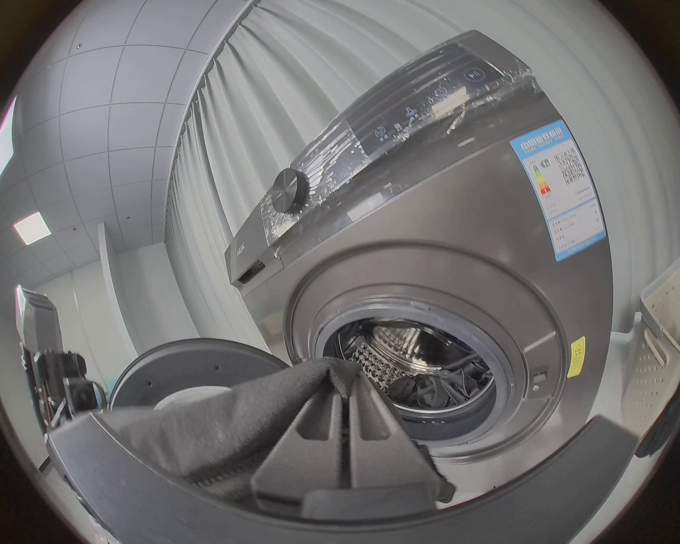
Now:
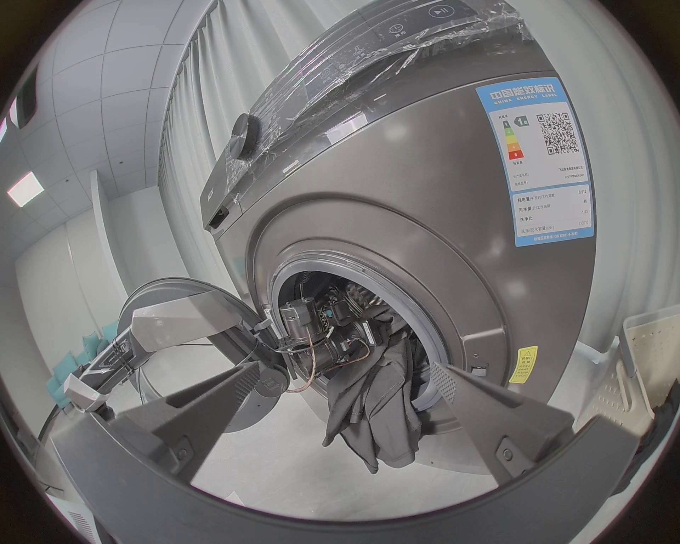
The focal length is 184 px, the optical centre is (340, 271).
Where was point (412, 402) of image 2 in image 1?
[477, 428]
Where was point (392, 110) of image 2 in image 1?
[446, 164]
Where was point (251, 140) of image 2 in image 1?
[299, 193]
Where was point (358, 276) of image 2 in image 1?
[422, 315]
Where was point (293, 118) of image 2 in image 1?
[350, 172]
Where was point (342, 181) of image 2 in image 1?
[405, 229]
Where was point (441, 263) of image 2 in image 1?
[500, 289]
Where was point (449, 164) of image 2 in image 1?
[499, 206]
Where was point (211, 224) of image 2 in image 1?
[241, 279]
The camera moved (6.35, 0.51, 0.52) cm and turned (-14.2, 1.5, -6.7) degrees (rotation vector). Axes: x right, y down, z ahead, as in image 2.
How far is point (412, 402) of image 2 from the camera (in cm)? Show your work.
Match in image 1: (477, 428)
Lens distortion: too large to triangulate
Depth by eye ~ 24.4 cm
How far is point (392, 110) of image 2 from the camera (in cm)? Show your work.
Match in image 1: (446, 164)
Lens distortion: too large to triangulate
Depth by eye ~ 10.3 cm
